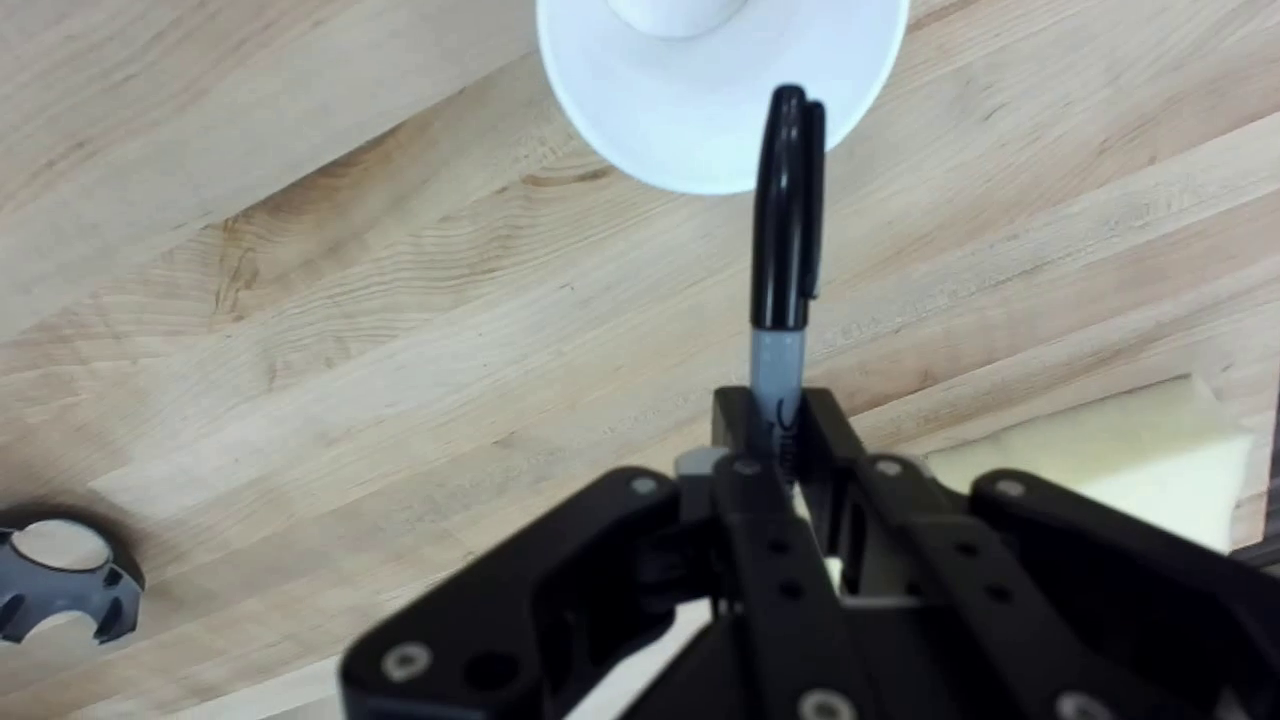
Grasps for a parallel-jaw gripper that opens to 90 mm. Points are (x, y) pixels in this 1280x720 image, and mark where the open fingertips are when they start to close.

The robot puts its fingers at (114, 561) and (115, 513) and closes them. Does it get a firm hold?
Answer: Yes

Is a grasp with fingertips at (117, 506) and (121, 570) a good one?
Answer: Yes

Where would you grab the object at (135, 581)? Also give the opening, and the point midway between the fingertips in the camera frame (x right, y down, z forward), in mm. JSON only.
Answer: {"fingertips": [[86, 552], [173, 537]], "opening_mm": 53, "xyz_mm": [-297, 105, 424]}

